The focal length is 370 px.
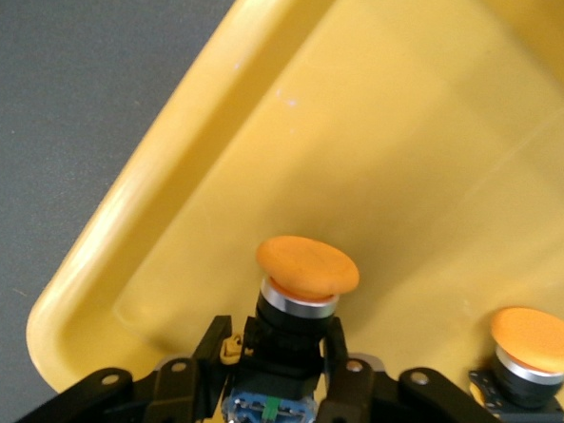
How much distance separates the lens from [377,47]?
14.6 centimetres

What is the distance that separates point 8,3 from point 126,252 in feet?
0.351

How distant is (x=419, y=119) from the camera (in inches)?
6.06

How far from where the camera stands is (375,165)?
16.0 cm

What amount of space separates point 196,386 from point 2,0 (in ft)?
0.529

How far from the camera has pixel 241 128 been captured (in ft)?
0.516

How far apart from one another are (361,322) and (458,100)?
0.374 feet

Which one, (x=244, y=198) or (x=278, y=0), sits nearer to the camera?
(x=278, y=0)

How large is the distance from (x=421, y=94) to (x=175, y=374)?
0.458 ft

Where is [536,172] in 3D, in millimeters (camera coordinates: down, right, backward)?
(-17, 114, -159)

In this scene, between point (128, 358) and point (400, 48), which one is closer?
point (400, 48)

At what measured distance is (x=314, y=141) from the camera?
0.518 ft

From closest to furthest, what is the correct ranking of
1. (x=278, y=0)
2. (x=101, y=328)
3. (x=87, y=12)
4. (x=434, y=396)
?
(x=434, y=396)
(x=278, y=0)
(x=87, y=12)
(x=101, y=328)

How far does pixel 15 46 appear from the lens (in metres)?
0.150

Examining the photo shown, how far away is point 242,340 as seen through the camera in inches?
5.43

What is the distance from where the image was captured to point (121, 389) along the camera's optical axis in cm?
10.7

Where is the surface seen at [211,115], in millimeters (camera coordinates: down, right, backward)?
(-34, -25, -131)

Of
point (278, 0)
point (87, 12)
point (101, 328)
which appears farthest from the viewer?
point (101, 328)

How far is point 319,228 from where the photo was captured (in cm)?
17.0

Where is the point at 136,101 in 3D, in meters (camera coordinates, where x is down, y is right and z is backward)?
(-0.046, -0.061, -0.156)

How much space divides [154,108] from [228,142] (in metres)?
0.034

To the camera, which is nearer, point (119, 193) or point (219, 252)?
point (119, 193)

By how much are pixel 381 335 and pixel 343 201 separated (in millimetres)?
75
